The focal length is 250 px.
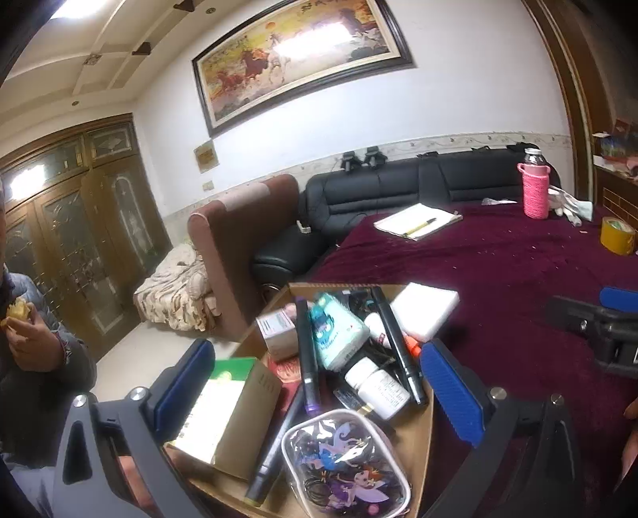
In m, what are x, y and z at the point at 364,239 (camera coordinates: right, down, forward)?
(0.115, -0.073, 0.611)

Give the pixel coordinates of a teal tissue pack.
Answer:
[335,331]

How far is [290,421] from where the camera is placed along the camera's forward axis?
0.17 meters

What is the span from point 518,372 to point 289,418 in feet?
0.78

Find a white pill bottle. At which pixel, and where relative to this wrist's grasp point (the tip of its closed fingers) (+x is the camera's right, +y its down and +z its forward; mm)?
(377, 387), offset (49, 64, 54)

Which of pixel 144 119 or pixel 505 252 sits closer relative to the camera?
pixel 505 252

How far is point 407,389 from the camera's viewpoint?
0.18 m

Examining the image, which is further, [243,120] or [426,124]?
[243,120]

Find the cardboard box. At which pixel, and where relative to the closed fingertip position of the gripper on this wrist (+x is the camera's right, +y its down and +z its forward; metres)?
(415, 430), offset (0.086, 0.109, 0.039)

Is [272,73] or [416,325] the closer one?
[416,325]

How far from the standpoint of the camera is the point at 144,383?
53.78 inches

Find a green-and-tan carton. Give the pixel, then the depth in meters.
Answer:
(223, 411), 0.155 meters

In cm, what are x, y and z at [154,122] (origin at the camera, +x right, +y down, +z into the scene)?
(-203.4, -180.1, 212.0)

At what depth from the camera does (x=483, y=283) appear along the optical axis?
0.33 meters

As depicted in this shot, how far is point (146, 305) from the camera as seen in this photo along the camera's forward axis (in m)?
1.87

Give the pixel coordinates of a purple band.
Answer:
(312, 407)

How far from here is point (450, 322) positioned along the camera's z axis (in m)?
0.28

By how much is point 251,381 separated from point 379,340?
129 millimetres

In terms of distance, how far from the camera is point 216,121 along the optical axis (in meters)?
1.90

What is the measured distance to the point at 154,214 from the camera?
8.691ft

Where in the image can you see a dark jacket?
[74,368]

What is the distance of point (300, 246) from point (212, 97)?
1.78 metres

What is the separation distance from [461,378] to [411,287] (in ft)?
0.77
